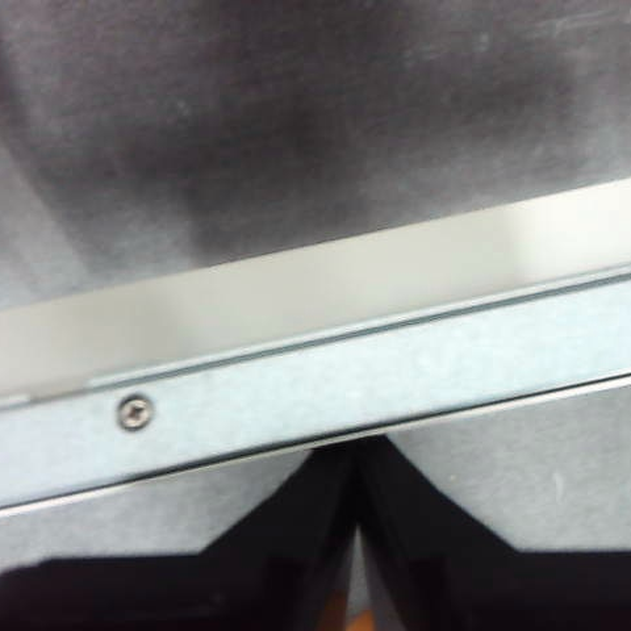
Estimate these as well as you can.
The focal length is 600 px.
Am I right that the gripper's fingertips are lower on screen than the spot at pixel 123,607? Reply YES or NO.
NO

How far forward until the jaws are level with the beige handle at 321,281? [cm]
3.0

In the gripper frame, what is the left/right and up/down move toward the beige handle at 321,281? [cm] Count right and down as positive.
(-0.9, -2.9)

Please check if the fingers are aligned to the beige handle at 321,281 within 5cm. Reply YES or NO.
YES

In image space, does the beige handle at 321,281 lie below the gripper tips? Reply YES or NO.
NO

